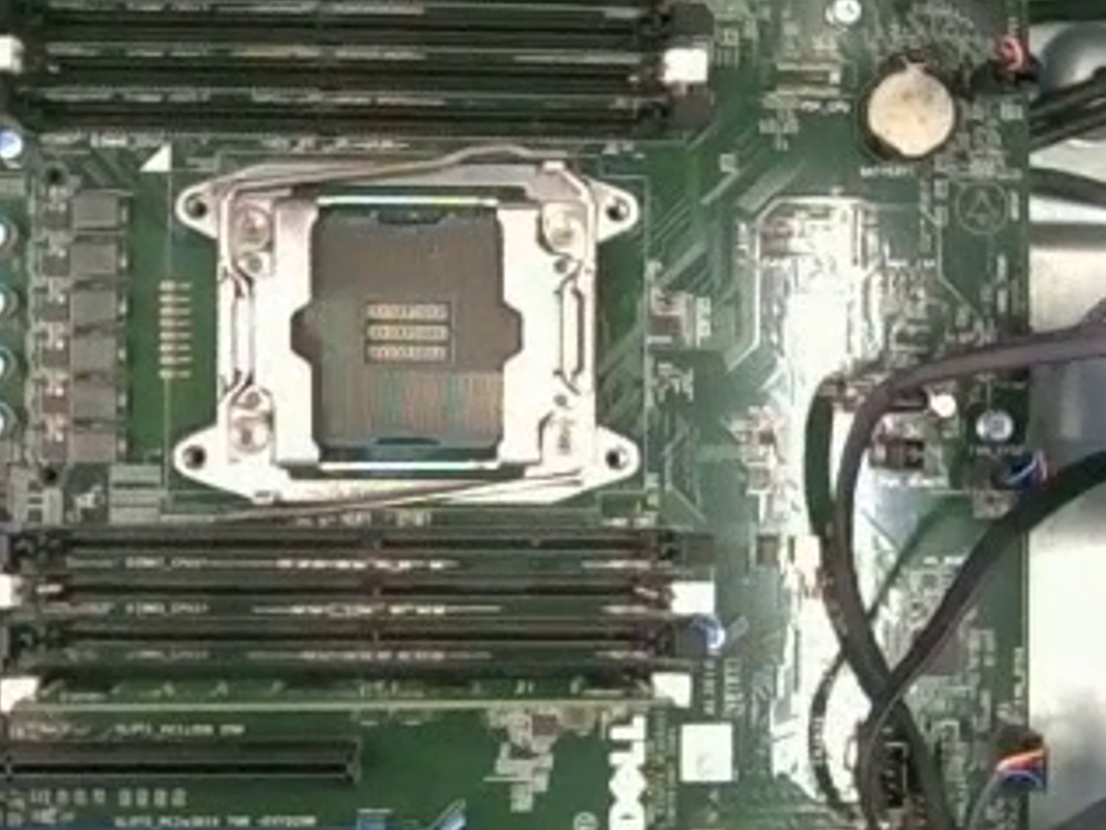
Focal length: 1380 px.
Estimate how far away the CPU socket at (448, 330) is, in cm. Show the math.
Physical span ≈ 8.4 cm
Opposite edges: (218, 330), (593, 330)
Span in the image = 593 - 218 = 375 px
Distance from the camera = focal length × physical span / span in the image = 1380 × 8.4 / 375 = 30.9 cm
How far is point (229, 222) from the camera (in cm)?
30.7
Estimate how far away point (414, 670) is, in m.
0.310
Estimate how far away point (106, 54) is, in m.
0.307
